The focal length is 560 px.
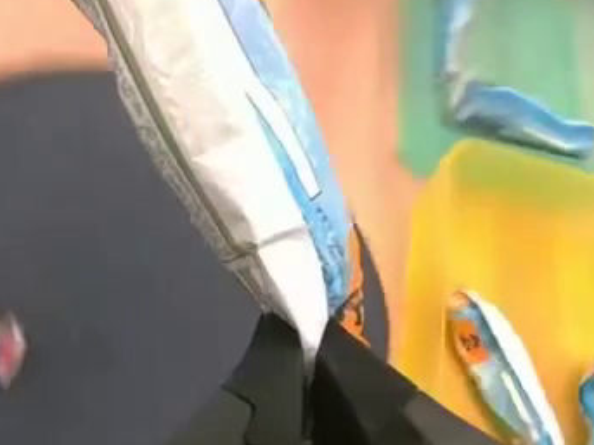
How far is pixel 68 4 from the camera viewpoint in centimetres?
37.1

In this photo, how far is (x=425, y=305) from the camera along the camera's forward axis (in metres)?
0.379

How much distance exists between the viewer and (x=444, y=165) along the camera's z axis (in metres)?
0.385

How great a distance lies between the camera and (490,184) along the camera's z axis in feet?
1.375

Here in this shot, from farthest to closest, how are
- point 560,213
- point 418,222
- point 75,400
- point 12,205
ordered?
1. point 560,213
2. point 418,222
3. point 12,205
4. point 75,400

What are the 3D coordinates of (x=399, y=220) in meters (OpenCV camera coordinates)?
(0.070, -0.001, 0.399)

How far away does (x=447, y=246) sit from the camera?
15.65 inches

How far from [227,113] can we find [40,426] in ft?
0.853

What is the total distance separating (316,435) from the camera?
87mm

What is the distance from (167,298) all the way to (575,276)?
0.297 m

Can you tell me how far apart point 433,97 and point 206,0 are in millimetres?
375

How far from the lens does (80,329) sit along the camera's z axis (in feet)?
1.000

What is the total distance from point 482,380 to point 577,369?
85 mm

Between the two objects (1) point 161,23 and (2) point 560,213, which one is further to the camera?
(2) point 560,213

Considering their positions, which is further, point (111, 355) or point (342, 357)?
point (111, 355)

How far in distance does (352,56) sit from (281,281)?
368 mm

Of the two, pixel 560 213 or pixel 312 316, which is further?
pixel 560 213

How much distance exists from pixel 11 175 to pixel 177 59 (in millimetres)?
276

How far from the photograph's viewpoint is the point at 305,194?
0.333 ft

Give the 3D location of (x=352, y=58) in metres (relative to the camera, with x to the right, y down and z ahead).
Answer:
(0.041, -0.124, 0.434)

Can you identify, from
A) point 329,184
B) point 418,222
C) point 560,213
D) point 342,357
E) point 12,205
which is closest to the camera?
point 342,357

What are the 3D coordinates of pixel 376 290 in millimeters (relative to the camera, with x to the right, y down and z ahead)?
(51, 45, 373)

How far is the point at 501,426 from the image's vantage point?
36.3cm
